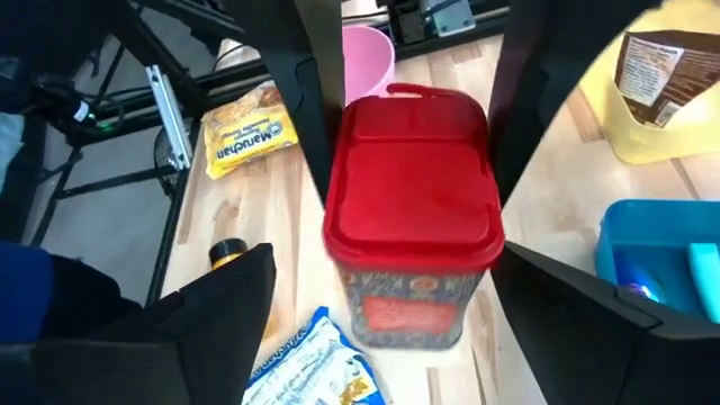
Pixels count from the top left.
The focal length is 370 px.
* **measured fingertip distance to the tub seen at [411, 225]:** 2 centimetres
